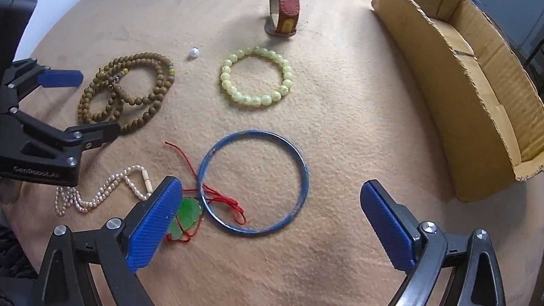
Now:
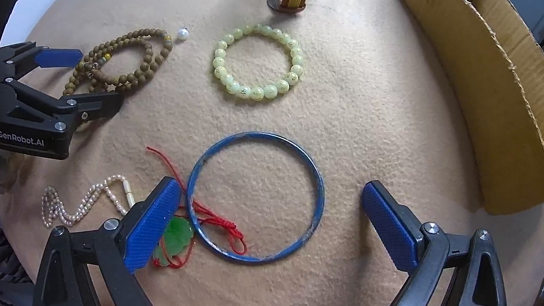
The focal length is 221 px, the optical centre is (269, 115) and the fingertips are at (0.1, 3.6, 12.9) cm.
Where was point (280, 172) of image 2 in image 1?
[273, 161]
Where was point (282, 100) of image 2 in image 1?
[275, 107]
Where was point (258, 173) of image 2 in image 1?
[256, 162]
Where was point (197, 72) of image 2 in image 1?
[207, 84]
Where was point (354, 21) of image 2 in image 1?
[336, 43]
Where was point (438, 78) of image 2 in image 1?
[408, 88]
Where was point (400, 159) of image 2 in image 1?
[373, 153]
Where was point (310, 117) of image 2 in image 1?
[297, 120]
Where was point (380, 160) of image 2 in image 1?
[356, 153]
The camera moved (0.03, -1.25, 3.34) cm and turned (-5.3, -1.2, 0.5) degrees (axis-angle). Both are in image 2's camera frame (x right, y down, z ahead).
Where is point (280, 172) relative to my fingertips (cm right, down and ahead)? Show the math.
Match in image 1: (273, 161)
Lens distortion: small
Corrected for the turn = (273, 161) rotated by (5.3, 1.2, -0.5) degrees = (278, 140)
Shift in y = 140 - 172 = -32 px
Pixels from centre = 140 - 115 = 25 px
Depth = (focal length * move down - pixels from centre * move ahead) / shift = (221 * (-1.25) - 25 * 3.34) / (-32) = (-276.25 - 83.5) / (-32) = -359.75 / (-32) = 11.2 cm
Right of the camera = (x - centre x) * depth / focal length = (280 - 269) * 11.2 / 221 = 0.6 cm
Down from the camera = (y - centre y) * depth / focal length = (172 - 115) * 11.2 / 221 = 2.9 cm
From the fingertips = (right, down, depth) - fingertips = (0.6, 2.9, 11.2) - (0.1, 3.6, 12.9) = (0.5, -0.7, -1.7) cm
If I closed now, would that point be between the fingertips? maybe
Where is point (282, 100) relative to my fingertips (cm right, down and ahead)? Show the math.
Match in image 1: (275, 107)
Lens distortion: small
Corrected for the turn = (275, 107) rotated by (5.3, 1.2, -0.5) degrees = (280, 86)
Shift in y = 86 - 100 = -14 px
Pixels from centre = 86 - 115 = -29 px
Depth = (focal length * move down - pixels from centre * move ahead) / shift = (221 * (-1.25) - (-29) * 3.34) / (-14) = (-276.25 - (-96.86)) / (-14) = -179.39 / (-14) = 12.8 cm
Right of the camera = (x - centre x) * depth / focal length = (282 - 269) * 12.8 / 221 = 0.8 cm
Down from the camera = (y - centre y) * depth / focal length = (100 - 115) * 12.8 / 221 = -0.9 cm
From the fingertips = (right, down, depth) - fingertips = (0.8, -0.9, 12.8) - (0.1, 3.6, 12.9) = (0.7, -4.5, -0.1) cm
If I closed now, would that point be between the fingertips? no
